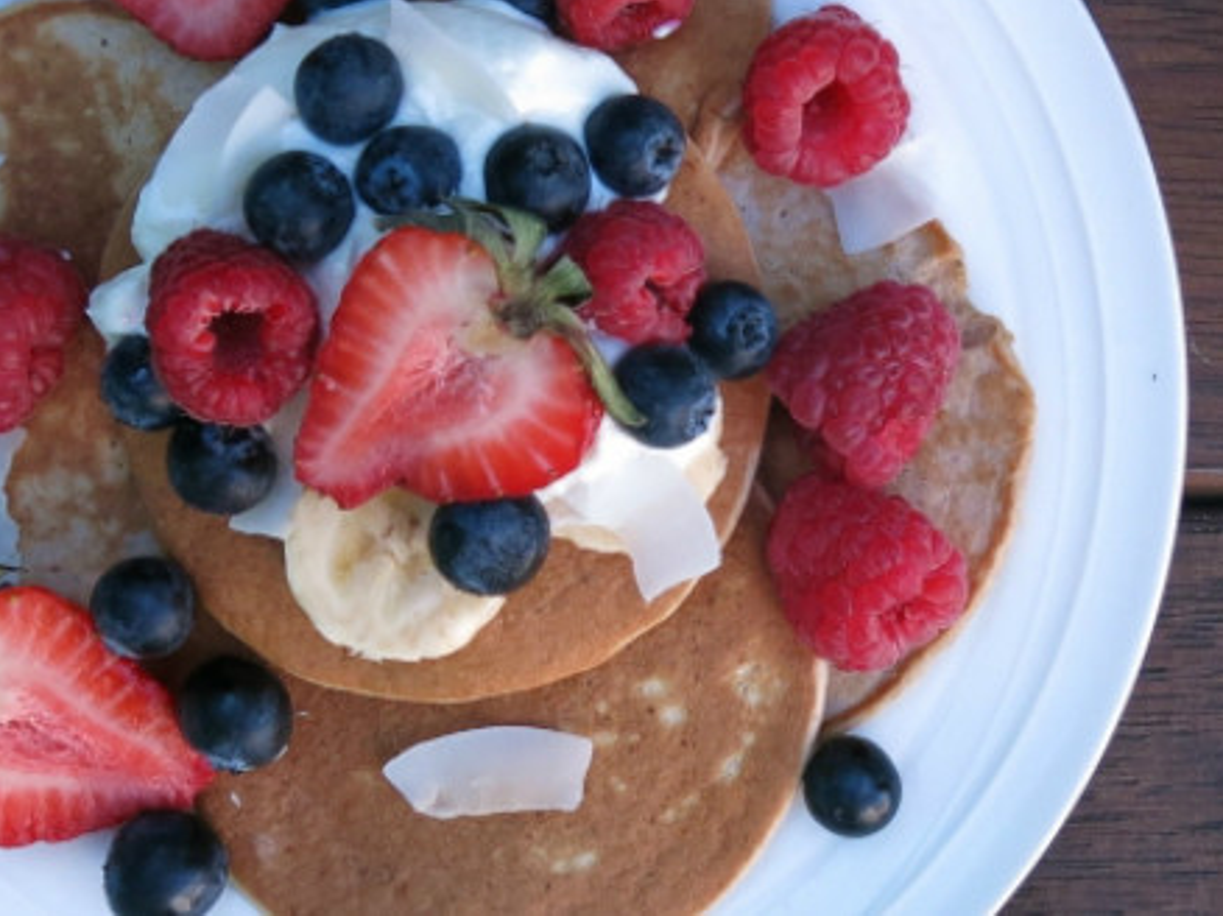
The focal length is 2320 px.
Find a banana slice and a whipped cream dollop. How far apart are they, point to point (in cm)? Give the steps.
Banana slice: pixel (378, 579), depth ≈ 30.7 cm
Whipped cream dollop: pixel (476, 107), depth ≈ 30.1 cm
Gap across the image ≈ 6.4 cm
Depth gap = 30.7 - 30.1 = 0.6 cm
Distance = sqrt(gap across the image^2 + depth gap^2) = sqrt(6.4^2 + 0.6^2) = 6.4 cm
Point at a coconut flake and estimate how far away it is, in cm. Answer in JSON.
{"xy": [492, 772], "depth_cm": 32.3}
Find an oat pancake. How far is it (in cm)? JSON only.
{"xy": [529, 615], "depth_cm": 32.2}
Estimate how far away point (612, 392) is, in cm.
28.8
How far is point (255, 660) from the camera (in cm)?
32.4
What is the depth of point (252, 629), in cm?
31.7
